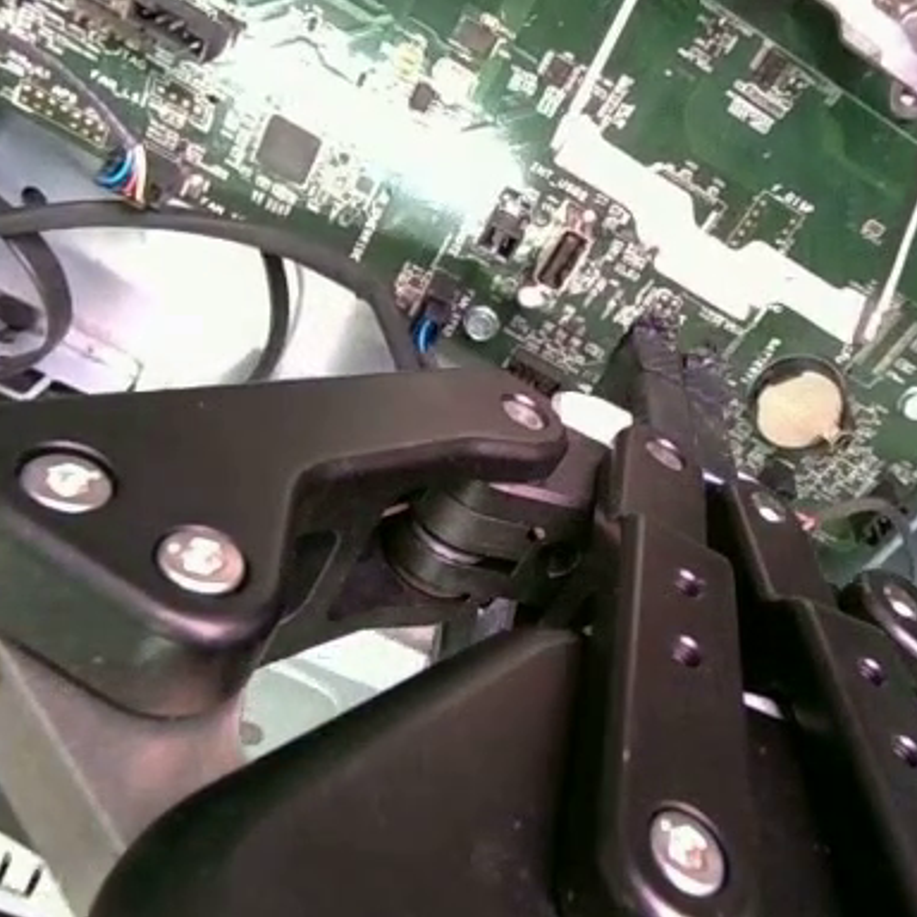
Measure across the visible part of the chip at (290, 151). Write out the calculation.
Physical size ≈ 1.2 cm
Opposite edges: (260, 136), (313, 163)
Apparent size = √((313 - 260)² + (163 - 136)²) = 59 px
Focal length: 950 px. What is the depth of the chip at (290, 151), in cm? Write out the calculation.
Distance = focal length × physical size / apparent size = 950 × 1.2 / 59 = 19.3 cm
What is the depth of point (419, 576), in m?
0.110
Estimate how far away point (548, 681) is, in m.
0.082
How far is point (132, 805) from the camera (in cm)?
6.4
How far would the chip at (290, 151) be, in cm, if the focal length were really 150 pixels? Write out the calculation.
Distance = focal length × physical size / apparent size = 150 × 1.2 / 59 = 3.1 cm
